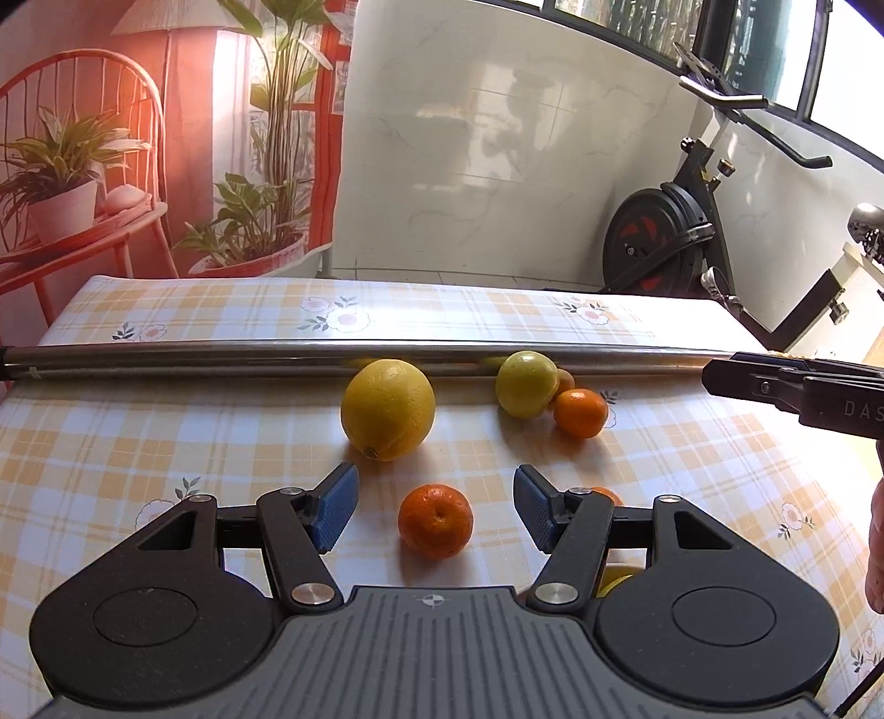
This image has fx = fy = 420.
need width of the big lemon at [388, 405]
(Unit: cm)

Close to 5.8 cm.

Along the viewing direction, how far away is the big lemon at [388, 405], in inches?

The big lemon at [388, 405] sits about 8.9 in away.

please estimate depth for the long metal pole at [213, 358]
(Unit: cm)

26.5 cm.

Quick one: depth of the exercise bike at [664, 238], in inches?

The camera is 43.0 in from the exercise bike at [664, 238].

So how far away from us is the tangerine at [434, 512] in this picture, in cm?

Maybe 19.7 cm.

